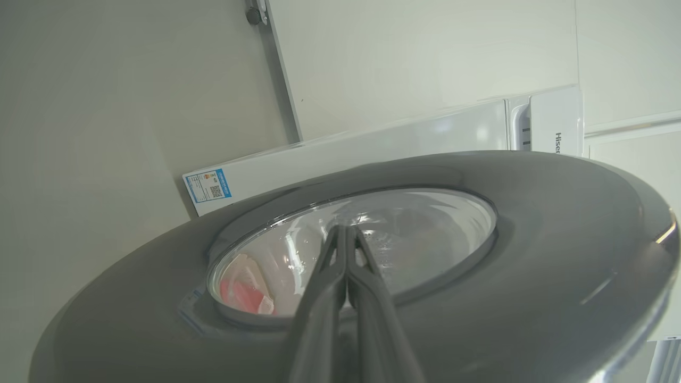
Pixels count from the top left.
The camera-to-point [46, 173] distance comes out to 38.6 centimeters.
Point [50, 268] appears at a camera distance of 36.5 centimeters.
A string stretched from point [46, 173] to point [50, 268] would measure 14.7 centimeters.
